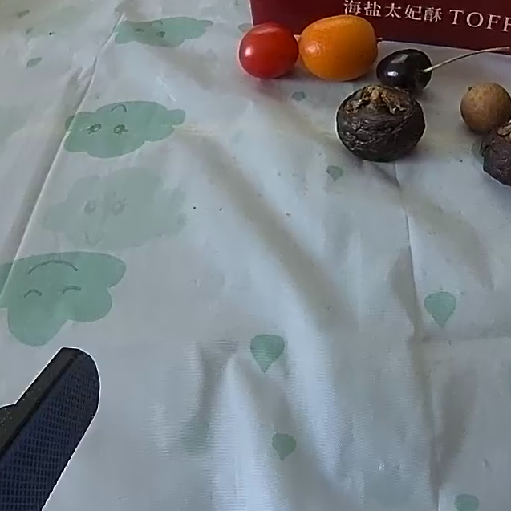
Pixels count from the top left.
To get to the spot where the longan at pixel [485, 108] is, the empty red toffee tin at pixel [435, 18] should go, by the camera's axes, 0.7 cm right, 6.4 cm down and 5.1 cm back.
For horizontal centring in the image, the kumquat has to move to the left.
With respect to the dark cherry, the longan is positioned to the right in the frame.
